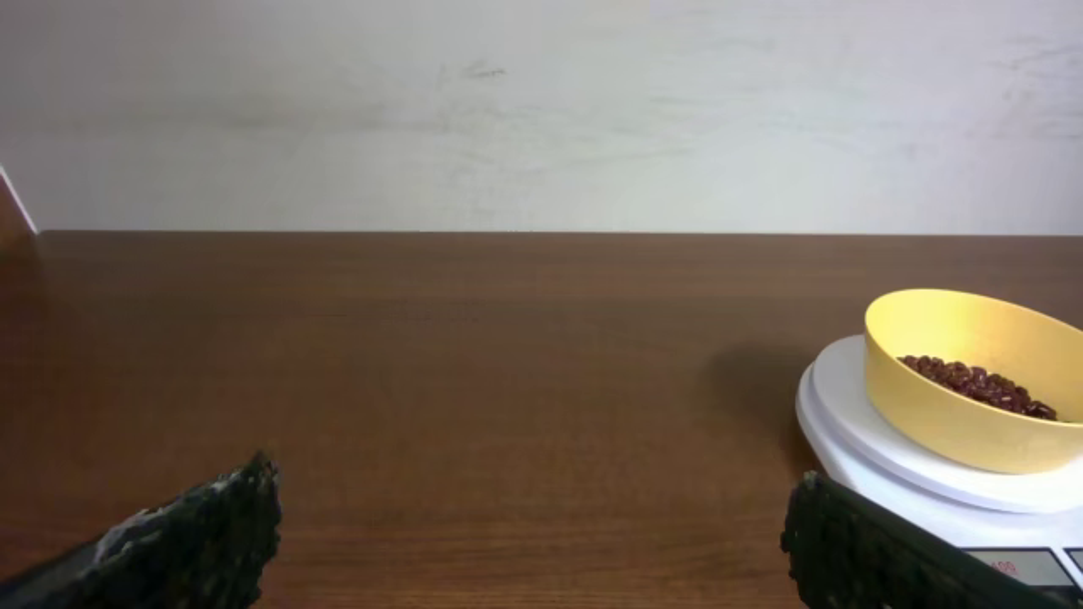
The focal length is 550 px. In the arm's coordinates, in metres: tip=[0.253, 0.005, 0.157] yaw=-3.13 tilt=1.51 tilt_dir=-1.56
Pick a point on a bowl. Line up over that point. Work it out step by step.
Bowl: pixel (972, 422)
Where the gripper would land: below the image
Gap right in the image ≈ 0.199 m
Gap up in the image ≈ 0.127 m
Image right, in the arm's axes = (cos(yaw), sin(yaw)) = (cos(-3.13), sin(-3.13)) = (-1.000, -0.012)
Image up, in the arm's axes = (-sin(yaw), cos(yaw)) = (0.012, -1.000)
Move = gap right × image right + gap up × image up = 0.199 × (-1.000, -0.012) + 0.127 × (0.012, -1.000) = (-0.197, -0.129) m
Target = tip + move = (0.253, 0.005) + (-0.197, -0.129) = (0.056, -0.124) m
Distance to move = √((-0.197)² + (-0.129)²) = 0.235 m
Lined up already (within 0.02 m)? 0.235 ≥ 0.02, so no
